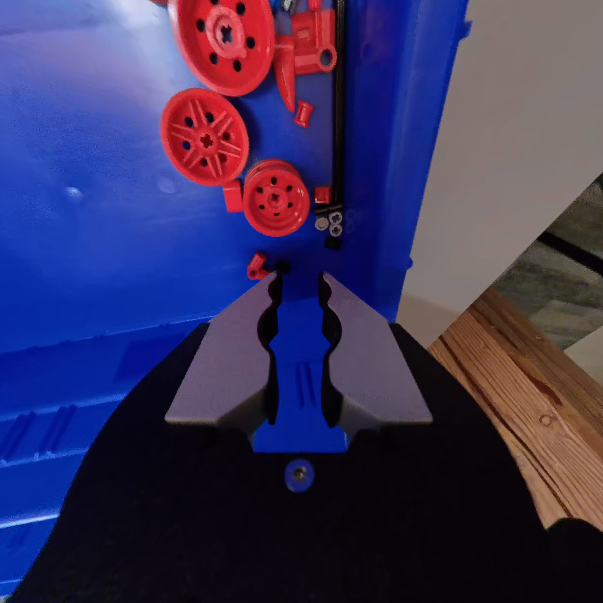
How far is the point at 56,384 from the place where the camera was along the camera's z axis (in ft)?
0.518

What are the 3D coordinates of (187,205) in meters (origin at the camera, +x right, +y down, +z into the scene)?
(-0.059, -0.050, 0.132)

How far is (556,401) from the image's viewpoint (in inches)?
16.51

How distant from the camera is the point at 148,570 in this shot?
3.9 centimetres

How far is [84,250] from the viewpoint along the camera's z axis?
5.48 inches

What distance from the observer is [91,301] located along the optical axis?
162 mm

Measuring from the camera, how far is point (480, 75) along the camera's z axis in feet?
0.369

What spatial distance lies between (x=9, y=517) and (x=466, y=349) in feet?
2.205

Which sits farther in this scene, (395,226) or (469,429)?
(395,226)

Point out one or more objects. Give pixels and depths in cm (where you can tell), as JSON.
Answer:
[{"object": "wooden board", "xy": [505, 391], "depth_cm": 48.0}, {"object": "blue bin", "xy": [81, 195], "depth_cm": 12.1}, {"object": "small red connector", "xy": [256, 266], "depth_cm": 15.3}, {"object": "small black pin", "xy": [282, 267]}, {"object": "long black axle", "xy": [338, 107], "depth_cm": 10.9}]

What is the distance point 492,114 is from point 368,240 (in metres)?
0.089

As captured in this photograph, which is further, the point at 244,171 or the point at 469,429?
the point at 244,171

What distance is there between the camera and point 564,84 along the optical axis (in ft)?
0.390

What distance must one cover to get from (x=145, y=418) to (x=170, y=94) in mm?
120

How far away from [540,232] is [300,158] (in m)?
0.177

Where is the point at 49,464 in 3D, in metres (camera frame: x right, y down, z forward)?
(-0.128, 0.083, 0.129)

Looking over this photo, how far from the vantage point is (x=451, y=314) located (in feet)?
0.744

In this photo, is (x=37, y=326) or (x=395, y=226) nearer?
(x=395, y=226)
